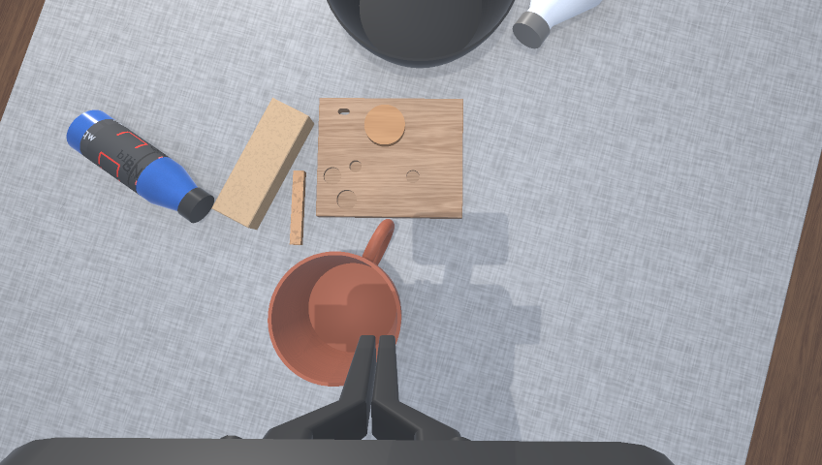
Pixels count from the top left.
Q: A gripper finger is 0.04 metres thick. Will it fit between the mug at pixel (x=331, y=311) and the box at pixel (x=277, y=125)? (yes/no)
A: yes
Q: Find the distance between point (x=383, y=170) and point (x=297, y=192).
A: 0.08 metres
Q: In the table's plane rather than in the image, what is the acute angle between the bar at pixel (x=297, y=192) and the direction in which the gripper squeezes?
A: 89°
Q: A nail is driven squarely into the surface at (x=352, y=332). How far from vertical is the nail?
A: 0°
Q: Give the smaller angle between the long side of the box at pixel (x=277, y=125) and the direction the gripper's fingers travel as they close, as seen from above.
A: 63°
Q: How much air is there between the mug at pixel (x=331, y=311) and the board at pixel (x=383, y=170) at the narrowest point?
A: 0.02 metres
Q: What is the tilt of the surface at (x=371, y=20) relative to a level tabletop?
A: 0°
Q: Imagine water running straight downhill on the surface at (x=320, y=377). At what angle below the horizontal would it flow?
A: 87°
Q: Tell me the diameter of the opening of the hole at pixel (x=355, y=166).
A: 0.01 metres
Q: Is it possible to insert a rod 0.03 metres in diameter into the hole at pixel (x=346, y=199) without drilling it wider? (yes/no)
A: no
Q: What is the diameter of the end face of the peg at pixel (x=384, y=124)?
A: 0.04 metres
